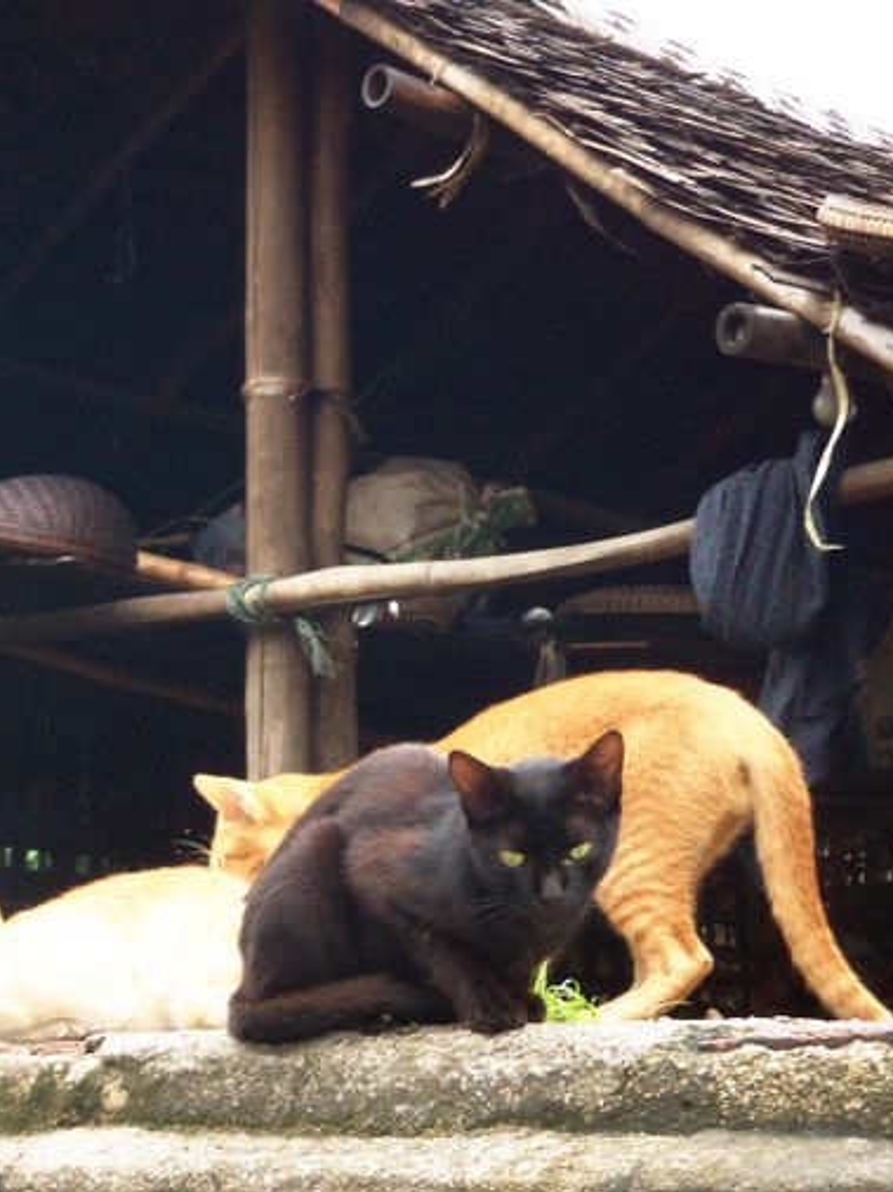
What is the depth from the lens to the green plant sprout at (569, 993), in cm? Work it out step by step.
Opposite edges: (537, 1000), (594, 1000)
Real span across the view: about 12.5 cm
Apparent span = 594 - 537 = 57 px
Focal length: about 1780 px
Depth = focal length * real span / apparent span = 1780 * 12.5 / 57 = 390.4 cm
